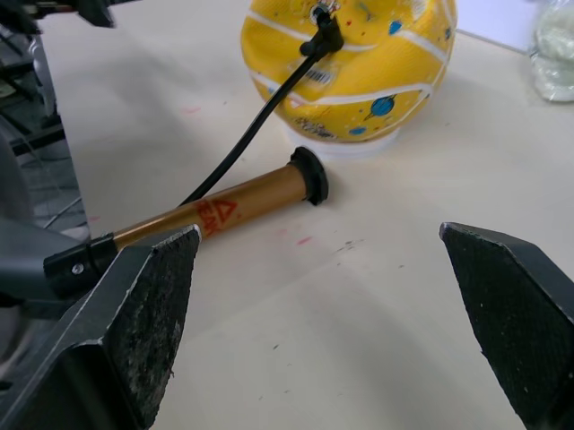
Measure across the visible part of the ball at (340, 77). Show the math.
Actual span ~ 14.9 cm
Opposite edges: (251, 77), (442, 77)
Span in pixels = 442 - 251 = 191 px
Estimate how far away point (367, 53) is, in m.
0.255
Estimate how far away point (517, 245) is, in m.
0.076
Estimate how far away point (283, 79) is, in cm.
28.3
